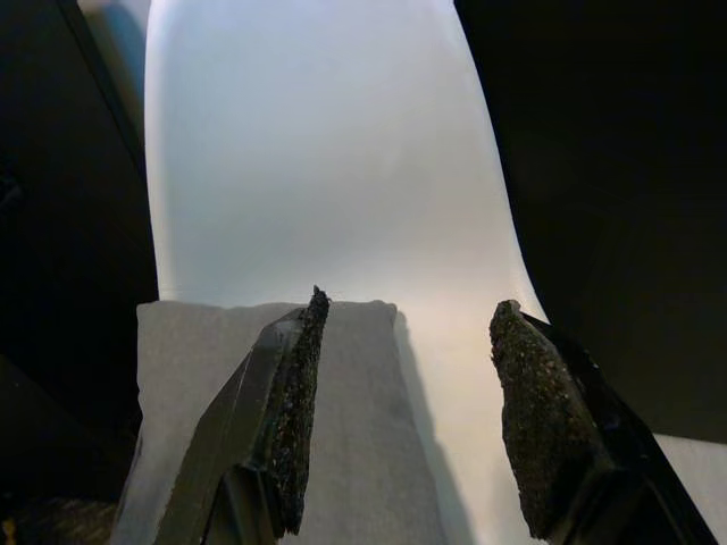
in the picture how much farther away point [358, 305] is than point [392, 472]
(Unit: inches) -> 6.8 inches
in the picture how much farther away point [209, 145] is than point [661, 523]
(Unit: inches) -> 14.4 inches
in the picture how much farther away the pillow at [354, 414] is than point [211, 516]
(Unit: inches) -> 11.6 inches
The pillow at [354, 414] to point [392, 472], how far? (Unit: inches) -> 2.1 inches
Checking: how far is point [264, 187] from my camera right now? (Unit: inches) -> 18.0 inches
